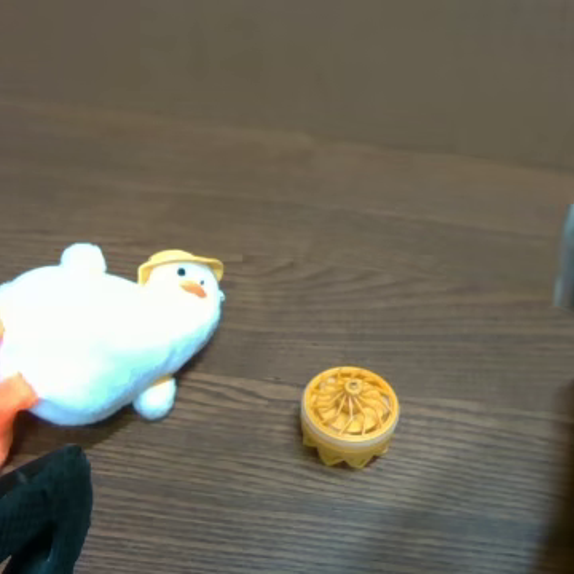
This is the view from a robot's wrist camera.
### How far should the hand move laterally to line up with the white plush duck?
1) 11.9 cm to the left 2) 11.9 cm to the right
1

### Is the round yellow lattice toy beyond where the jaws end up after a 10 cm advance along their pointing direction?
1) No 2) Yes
2

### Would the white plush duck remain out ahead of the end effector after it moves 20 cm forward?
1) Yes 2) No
2

